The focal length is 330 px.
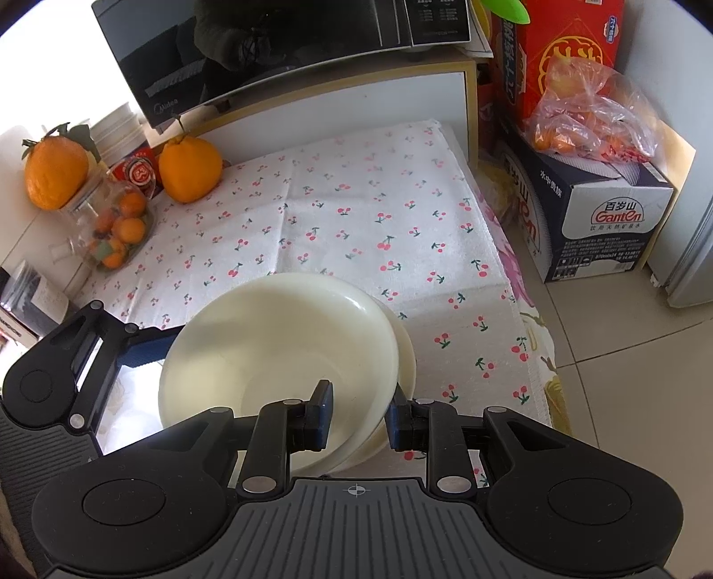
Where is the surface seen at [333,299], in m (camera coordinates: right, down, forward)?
(-0.012, -0.004, 0.160)

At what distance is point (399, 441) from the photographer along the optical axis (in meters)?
0.09

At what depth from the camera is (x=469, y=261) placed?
266 millimetres

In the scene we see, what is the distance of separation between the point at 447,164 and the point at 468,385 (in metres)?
0.26

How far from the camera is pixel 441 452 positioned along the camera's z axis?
0.07m

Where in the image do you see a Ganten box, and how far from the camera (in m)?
(597, 223), 0.455 m

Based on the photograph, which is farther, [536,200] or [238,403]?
[536,200]

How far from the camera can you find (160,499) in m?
0.05

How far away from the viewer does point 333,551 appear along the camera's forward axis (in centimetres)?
4.1

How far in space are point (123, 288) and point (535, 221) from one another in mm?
696

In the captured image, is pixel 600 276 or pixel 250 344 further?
pixel 600 276

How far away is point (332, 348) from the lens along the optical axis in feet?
0.54

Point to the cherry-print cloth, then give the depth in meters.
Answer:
(357,214), 0.334 meters

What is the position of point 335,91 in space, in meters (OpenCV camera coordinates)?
(-0.032, -0.308, 0.404)

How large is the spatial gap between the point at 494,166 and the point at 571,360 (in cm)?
41.8

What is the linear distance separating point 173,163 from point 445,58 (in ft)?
1.35

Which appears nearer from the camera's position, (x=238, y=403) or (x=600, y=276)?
(x=238, y=403)

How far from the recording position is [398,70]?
1.242 ft

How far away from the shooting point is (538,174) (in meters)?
0.49
